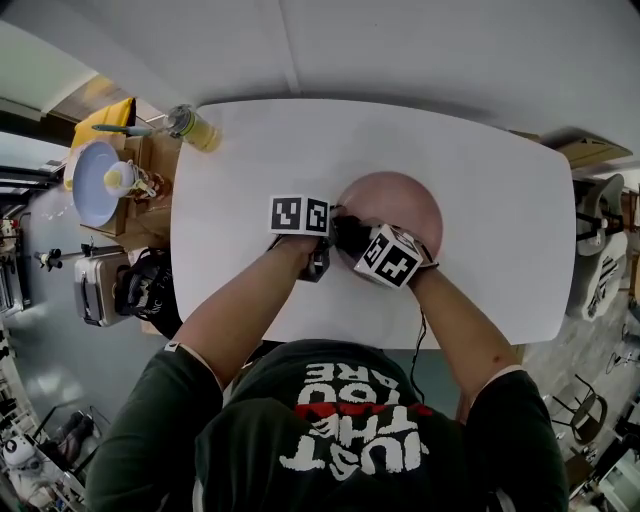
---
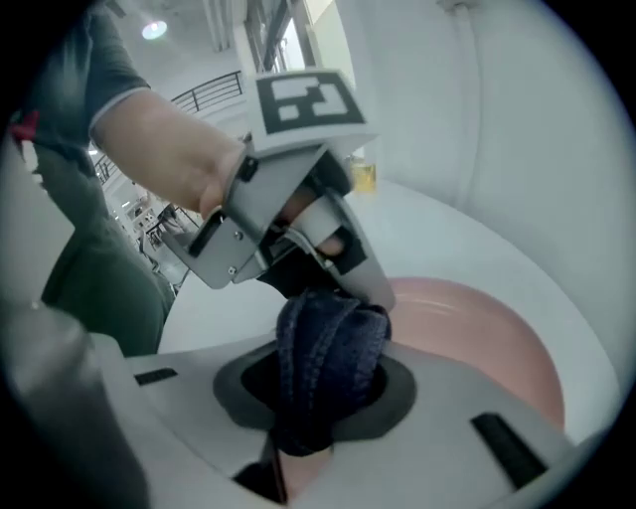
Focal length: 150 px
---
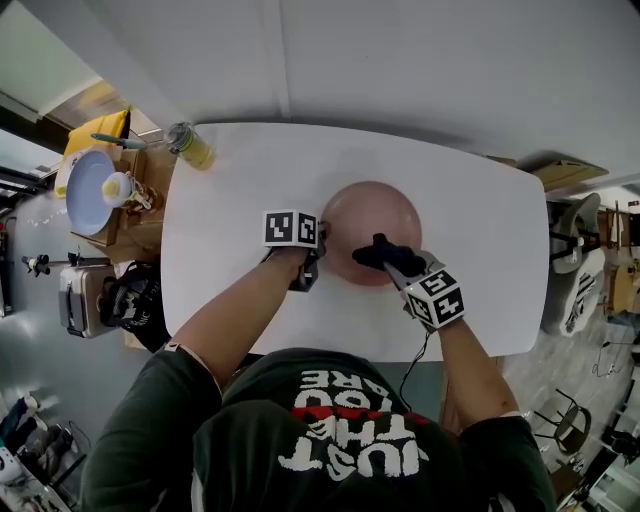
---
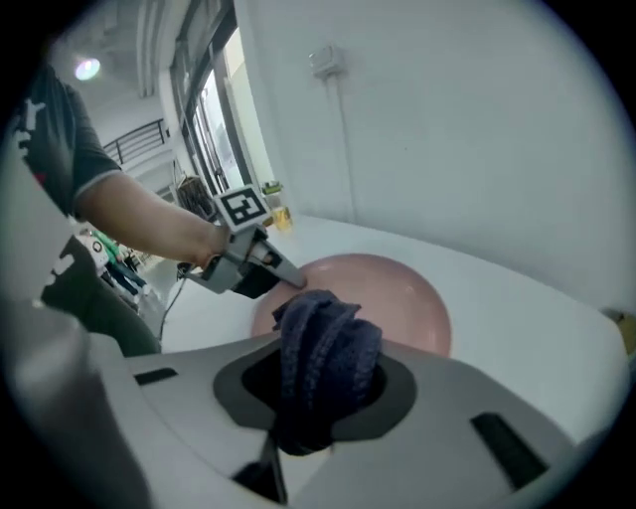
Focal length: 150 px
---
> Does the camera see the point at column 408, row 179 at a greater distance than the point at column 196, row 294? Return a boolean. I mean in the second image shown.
true
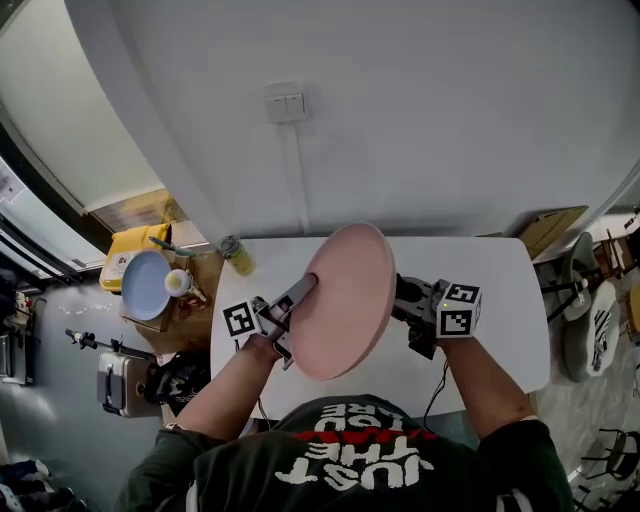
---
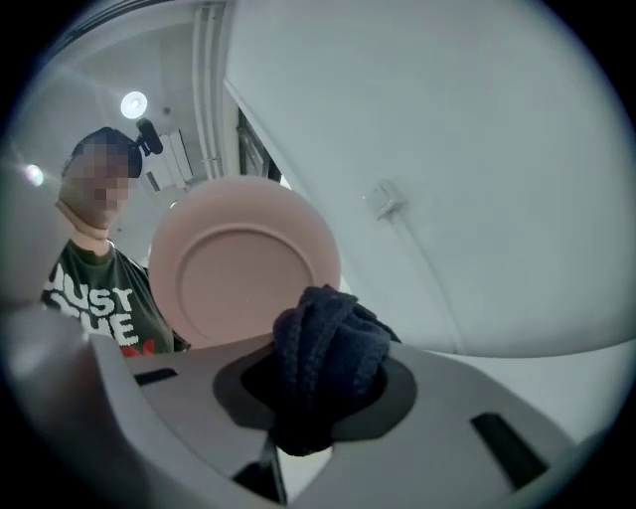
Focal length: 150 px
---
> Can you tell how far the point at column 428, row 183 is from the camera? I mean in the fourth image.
~30.7cm
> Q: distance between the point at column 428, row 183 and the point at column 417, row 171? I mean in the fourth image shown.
~4.1cm
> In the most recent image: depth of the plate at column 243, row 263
~14.0cm
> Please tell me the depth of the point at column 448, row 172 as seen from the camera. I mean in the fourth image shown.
~26.0cm
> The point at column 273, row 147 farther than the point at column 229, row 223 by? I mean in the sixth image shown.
~66.3cm
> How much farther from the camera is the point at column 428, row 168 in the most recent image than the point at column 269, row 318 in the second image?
11.0cm
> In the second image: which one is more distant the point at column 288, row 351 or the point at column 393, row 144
the point at column 393, row 144
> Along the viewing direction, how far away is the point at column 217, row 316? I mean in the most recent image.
~14.1cm
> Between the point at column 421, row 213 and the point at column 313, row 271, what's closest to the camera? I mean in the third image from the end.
the point at column 313, row 271
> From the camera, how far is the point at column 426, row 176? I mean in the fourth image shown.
~30.1cm
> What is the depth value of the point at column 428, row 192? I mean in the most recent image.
~30.2cm
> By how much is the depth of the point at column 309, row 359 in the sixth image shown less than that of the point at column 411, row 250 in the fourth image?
25.1cm
